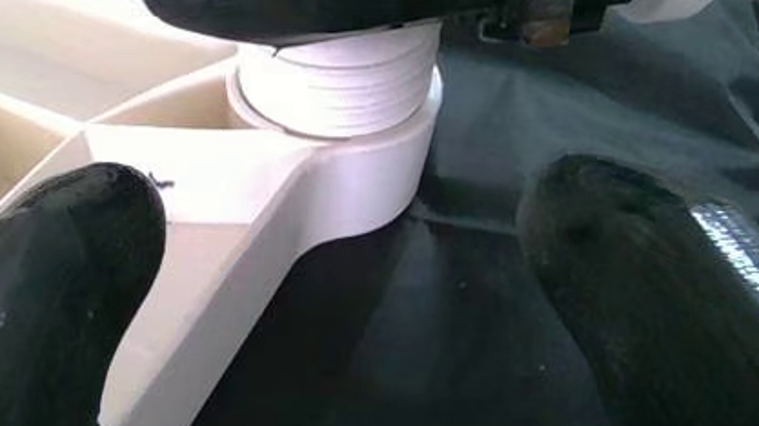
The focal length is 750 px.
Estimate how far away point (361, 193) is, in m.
0.197
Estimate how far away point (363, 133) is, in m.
0.181
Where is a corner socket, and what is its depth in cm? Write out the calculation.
Pixel: (332, 115)
Edge pixels: (230, 99), (431, 76)
Size in pixels = √((431 − 230)² + (99 − 76)²) = 202 px
True size ≈ 4.9 cm
Distance from the camera = focal length × true size / size in pixels = 750 × 4.9 / 202 = 18.2 cm
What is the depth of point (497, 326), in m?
0.197
